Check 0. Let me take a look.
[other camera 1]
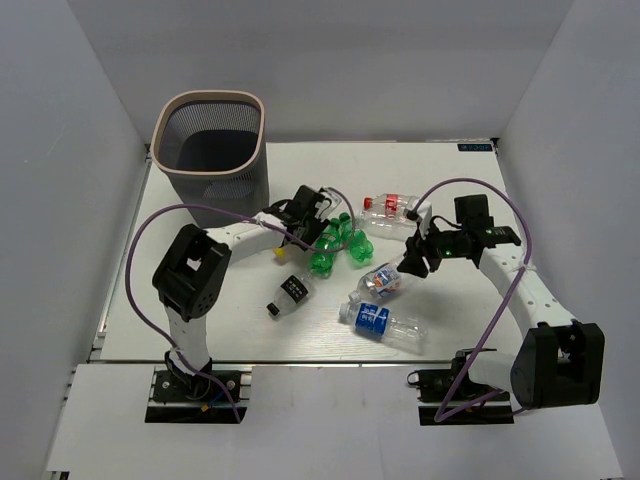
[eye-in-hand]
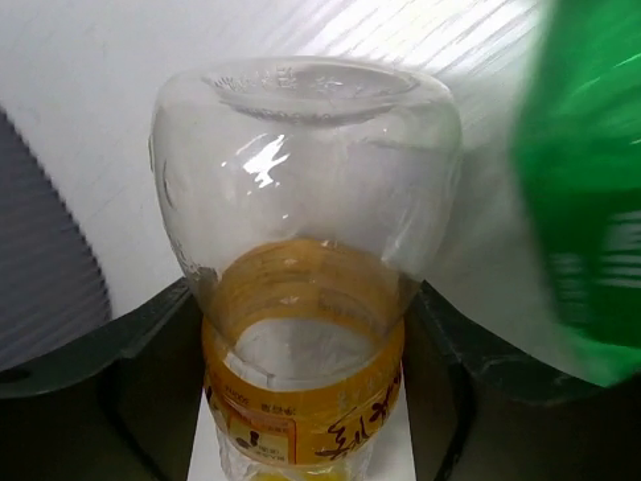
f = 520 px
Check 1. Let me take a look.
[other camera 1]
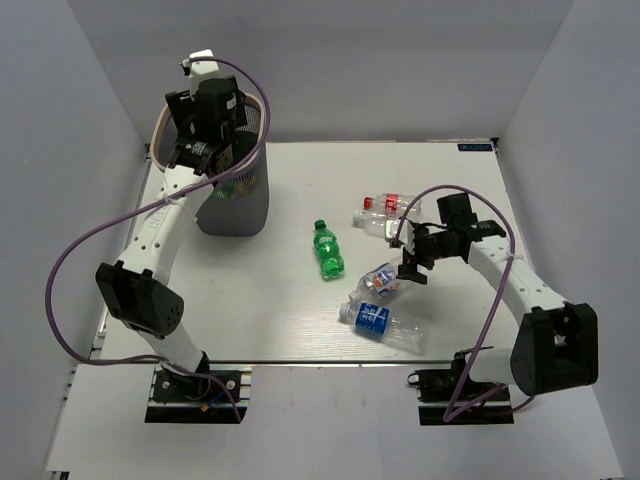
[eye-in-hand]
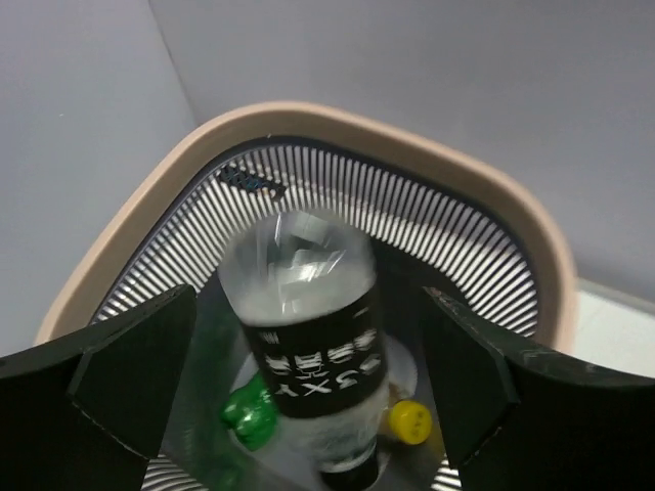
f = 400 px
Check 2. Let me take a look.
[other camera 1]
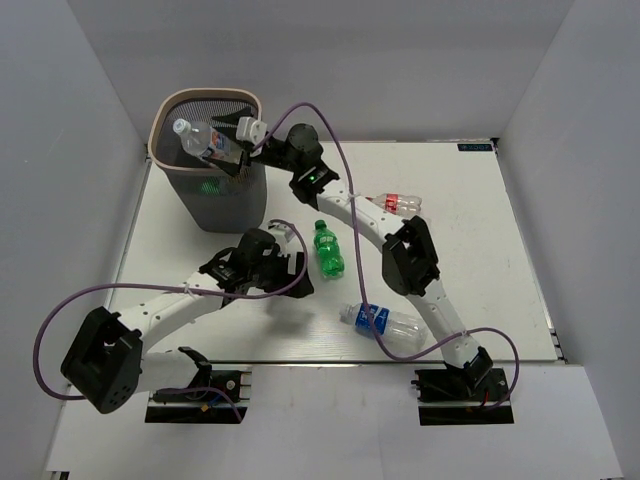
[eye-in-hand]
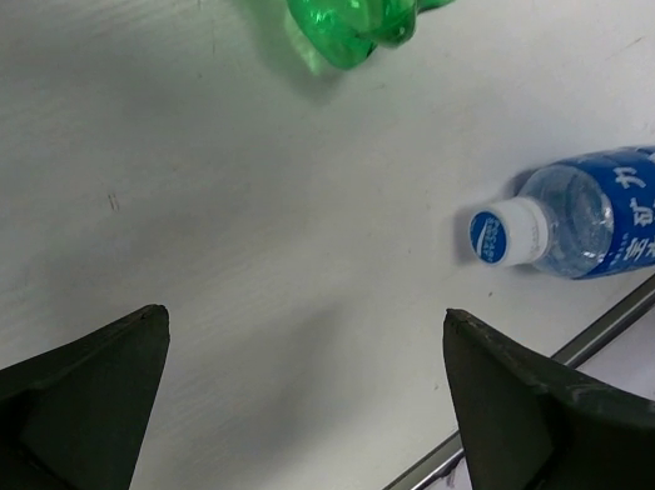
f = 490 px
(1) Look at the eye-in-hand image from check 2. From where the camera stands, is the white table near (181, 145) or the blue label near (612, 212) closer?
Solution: The white table.
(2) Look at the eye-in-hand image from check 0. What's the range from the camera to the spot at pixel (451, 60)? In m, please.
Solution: About 0.144 m.
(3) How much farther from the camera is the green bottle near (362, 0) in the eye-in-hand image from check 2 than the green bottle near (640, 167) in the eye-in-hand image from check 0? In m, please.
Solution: 0.076 m.
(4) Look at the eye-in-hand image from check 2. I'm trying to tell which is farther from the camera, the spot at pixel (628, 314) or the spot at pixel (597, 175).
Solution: The spot at pixel (628, 314).
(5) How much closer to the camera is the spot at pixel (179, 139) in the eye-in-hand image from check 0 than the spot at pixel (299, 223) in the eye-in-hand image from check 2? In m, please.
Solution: 0.055 m.
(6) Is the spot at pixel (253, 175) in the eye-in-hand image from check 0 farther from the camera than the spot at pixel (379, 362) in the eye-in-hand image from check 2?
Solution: No.
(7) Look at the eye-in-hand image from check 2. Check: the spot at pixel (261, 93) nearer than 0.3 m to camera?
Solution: Yes.
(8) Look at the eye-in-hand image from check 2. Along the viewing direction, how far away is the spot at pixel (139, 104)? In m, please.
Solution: About 0.179 m.
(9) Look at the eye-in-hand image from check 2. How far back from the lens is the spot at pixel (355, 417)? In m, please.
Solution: About 0.249 m.
